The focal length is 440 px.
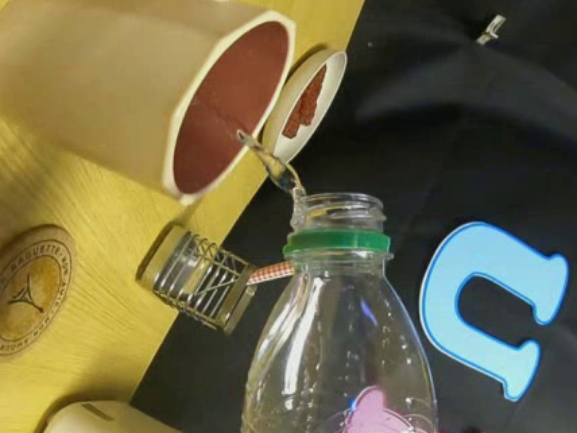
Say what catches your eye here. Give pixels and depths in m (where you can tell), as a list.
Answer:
- small ribbed clear glass [200,278]
- small round cream dish [305,101]
- round flat wooden coaster [20,290]: 0.235 m

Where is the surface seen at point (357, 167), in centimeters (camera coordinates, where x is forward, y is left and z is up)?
(85.2, -13.1, 11.1)

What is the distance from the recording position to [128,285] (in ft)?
1.361

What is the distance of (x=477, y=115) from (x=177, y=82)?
1.030 meters

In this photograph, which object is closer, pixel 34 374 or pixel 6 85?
pixel 6 85

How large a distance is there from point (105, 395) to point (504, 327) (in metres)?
0.694

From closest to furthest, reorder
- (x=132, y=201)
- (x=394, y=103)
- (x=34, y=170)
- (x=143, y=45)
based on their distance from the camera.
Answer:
1. (x=143, y=45)
2. (x=34, y=170)
3. (x=132, y=201)
4. (x=394, y=103)

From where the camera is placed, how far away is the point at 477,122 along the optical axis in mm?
967

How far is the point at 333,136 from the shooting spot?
2.924ft

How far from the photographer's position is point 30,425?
29.4cm

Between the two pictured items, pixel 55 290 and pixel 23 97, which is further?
pixel 55 290

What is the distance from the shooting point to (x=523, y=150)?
37.04 inches

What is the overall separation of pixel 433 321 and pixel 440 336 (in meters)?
0.033

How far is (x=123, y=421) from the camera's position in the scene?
336 mm

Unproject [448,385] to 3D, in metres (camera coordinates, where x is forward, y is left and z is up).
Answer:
(0.673, -0.275, -0.328)

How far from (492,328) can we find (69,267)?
0.723m

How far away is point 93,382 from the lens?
40.8 centimetres

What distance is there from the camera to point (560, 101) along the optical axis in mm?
1002
